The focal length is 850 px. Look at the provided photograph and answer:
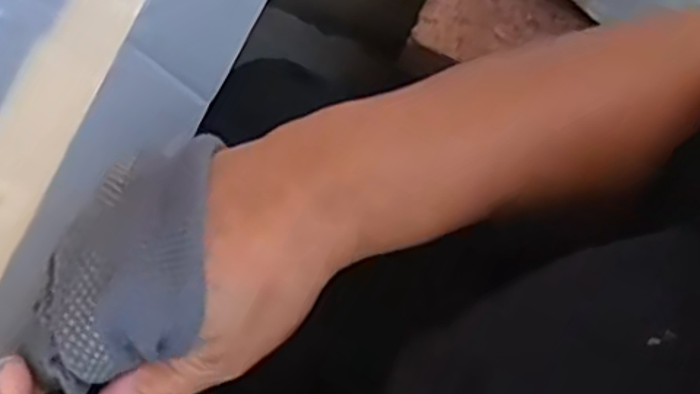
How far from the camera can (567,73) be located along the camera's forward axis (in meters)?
0.348

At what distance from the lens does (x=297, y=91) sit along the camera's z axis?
51.3 centimetres

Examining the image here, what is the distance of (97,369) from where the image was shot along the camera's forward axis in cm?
27.4

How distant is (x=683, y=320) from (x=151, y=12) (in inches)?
10.70

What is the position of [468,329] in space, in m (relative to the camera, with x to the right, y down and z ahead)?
(0.039, 0.045, 0.303)

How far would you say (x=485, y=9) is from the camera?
0.604 meters

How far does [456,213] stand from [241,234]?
0.265ft

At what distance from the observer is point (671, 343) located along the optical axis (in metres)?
0.242

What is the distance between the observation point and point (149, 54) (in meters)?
0.405

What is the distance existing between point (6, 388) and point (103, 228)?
0.206 ft

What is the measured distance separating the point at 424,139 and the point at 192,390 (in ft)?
0.409

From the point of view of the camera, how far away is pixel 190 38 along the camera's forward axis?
417 mm

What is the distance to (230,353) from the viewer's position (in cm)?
29.3

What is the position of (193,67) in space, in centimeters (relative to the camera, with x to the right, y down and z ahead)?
(-7.9, -6.5, 41.9)

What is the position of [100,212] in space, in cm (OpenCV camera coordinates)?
(-8.8, 0.6, 29.2)

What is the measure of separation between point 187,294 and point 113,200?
4.6cm

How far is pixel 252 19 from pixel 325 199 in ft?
0.573

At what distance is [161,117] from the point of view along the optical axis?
1.342 feet
